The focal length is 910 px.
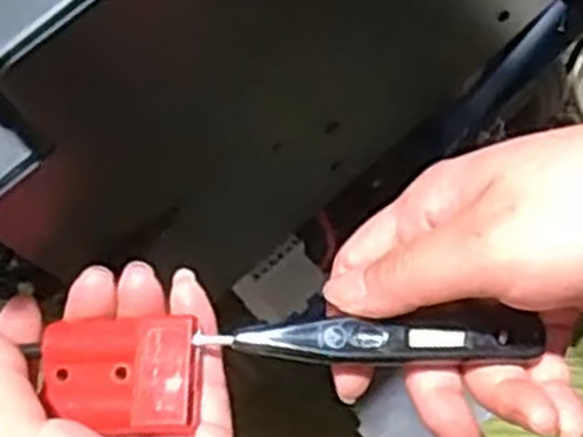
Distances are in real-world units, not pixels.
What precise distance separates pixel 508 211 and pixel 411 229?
0.131 feet

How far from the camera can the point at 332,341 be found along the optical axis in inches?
11.26

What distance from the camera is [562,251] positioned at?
24.7cm

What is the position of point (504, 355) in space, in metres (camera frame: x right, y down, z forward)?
(0.068, 0.044, 0.289)

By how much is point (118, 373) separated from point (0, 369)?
1.48 inches

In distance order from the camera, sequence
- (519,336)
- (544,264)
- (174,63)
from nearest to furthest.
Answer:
(544,264)
(519,336)
(174,63)

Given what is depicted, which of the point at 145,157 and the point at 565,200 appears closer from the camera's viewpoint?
the point at 565,200

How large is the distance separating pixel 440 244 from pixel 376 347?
4.1 centimetres

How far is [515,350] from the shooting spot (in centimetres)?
28.9

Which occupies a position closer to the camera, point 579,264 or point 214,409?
point 579,264

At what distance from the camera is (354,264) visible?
0.30 metres

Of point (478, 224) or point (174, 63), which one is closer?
point (478, 224)

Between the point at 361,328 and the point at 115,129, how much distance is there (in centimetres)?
25.5

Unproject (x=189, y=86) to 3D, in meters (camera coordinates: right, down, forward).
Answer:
(-0.056, -0.073, 0.506)

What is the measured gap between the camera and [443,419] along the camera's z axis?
0.943 ft

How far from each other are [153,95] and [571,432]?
30.7 cm

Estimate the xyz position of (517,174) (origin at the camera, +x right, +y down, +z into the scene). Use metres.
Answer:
(0.065, -0.013, 0.257)

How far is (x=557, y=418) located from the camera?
27.0cm

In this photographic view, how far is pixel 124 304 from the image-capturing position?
29.5 cm

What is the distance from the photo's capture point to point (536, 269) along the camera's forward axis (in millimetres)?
248

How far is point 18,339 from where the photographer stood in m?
0.30

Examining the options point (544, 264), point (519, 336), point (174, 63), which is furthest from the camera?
point (174, 63)

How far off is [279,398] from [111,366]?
0.42 metres
